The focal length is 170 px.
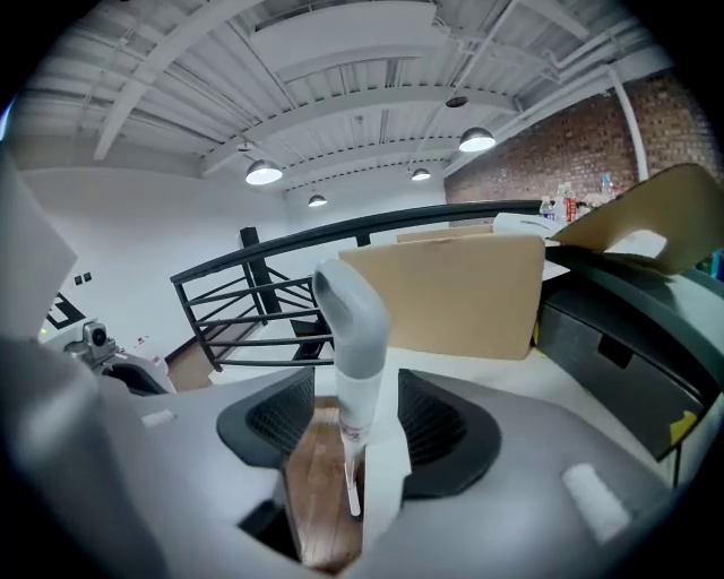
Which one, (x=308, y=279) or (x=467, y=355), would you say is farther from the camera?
(x=308, y=279)

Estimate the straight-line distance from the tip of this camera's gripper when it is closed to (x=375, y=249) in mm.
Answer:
127

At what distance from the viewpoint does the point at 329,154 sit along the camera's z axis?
3.546m

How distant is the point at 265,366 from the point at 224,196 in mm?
3535

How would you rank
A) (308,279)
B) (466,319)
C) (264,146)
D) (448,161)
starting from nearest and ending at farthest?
(466,319) → (308,279) → (264,146) → (448,161)

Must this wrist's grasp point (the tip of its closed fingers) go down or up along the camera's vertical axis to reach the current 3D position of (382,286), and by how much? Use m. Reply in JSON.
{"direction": "up", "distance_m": 0.051}

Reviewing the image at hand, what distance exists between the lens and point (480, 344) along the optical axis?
16.0 centimetres

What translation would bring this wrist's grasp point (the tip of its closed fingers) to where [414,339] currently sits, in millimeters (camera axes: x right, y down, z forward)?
(78, 15, 94)

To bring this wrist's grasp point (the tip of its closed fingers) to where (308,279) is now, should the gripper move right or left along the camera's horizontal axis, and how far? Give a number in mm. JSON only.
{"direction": "left", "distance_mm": 242}

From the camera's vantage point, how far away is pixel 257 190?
3864 mm

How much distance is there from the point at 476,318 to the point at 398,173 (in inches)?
248.52

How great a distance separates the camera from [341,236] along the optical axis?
0.760 meters

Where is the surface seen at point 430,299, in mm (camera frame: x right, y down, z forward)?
(78, 15, 174)

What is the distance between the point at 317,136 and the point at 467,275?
12.901 feet

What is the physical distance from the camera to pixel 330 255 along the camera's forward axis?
19.219 feet

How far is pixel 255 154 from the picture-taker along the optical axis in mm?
2625

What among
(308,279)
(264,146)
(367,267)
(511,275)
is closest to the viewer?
(511,275)

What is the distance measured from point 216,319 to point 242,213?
2.430 m

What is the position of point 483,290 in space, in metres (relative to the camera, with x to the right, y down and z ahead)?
(0.122, 0.005, 0.144)

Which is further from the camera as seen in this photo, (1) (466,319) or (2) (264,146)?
(2) (264,146)

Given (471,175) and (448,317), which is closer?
(448,317)

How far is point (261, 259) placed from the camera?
2015 mm

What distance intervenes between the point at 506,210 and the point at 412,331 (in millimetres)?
905

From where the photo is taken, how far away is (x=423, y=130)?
2.902m

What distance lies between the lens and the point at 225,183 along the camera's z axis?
273.6 cm

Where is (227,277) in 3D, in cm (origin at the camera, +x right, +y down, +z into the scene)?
(-250.3, -13.7, 284.8)

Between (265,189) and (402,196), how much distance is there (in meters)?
4.289
